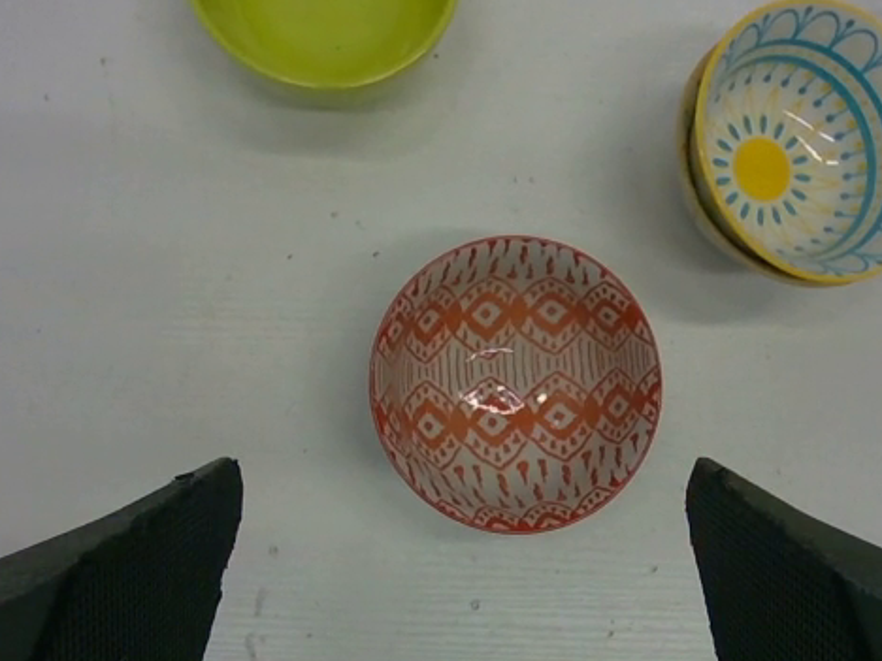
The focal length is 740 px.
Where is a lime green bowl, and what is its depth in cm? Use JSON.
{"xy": [315, 8], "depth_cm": 32.5}
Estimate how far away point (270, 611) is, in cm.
31.8
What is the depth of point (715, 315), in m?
0.361
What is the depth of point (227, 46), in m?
0.280
